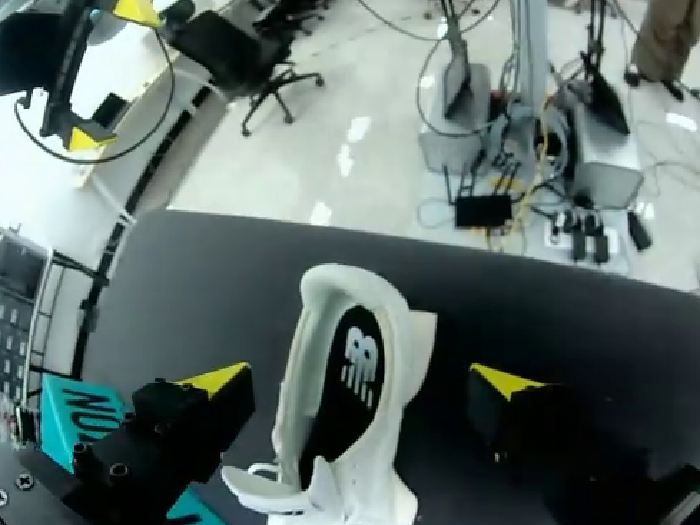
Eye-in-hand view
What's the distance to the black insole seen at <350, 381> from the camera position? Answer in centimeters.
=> The camera is 22.9 centimeters from the black insole seen at <350, 381>.
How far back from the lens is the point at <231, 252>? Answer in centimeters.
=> I'd say 39.9 centimeters.
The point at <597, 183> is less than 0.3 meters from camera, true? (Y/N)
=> N
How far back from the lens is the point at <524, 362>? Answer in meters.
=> Looks like 0.210 meters.
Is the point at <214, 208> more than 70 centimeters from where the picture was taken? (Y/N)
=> Y
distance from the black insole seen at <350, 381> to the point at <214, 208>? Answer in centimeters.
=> Straight line: 186.1 centimeters.
